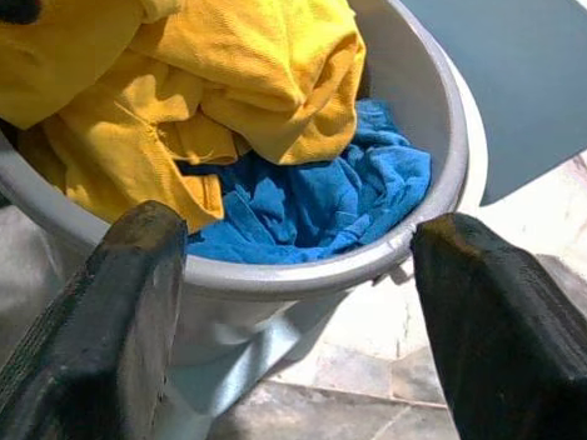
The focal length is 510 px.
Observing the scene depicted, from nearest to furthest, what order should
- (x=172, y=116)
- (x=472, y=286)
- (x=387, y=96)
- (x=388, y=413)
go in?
(x=472, y=286), (x=172, y=116), (x=387, y=96), (x=388, y=413)

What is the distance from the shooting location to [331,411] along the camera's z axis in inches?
32.82

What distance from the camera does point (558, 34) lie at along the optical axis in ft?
1.28

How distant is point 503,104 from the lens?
17.07 inches

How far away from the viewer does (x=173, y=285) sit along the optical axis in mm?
91

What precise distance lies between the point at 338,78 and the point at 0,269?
68.9cm

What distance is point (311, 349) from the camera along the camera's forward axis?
0.88 meters

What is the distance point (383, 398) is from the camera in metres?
0.88

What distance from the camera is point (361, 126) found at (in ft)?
1.28

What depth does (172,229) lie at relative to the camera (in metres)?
0.09

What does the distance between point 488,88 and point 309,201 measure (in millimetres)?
203

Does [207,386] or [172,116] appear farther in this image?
[207,386]

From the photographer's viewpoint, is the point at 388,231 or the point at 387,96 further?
the point at 387,96

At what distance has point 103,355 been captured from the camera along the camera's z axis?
0.06 m

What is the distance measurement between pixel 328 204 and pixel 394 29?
163 mm

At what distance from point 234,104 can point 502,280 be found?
0.788 feet

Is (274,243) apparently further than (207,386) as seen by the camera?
No

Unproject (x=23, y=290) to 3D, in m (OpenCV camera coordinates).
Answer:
(-0.424, 0.111, 0.766)

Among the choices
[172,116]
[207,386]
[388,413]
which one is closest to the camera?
[172,116]

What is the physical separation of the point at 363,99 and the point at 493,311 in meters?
0.36

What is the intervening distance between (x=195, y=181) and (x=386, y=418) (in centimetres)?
69.8

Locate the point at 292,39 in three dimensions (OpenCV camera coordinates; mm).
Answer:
(-1, -106, 299)

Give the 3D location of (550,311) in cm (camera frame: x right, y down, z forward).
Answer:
(3.3, 1.2, 6.9)
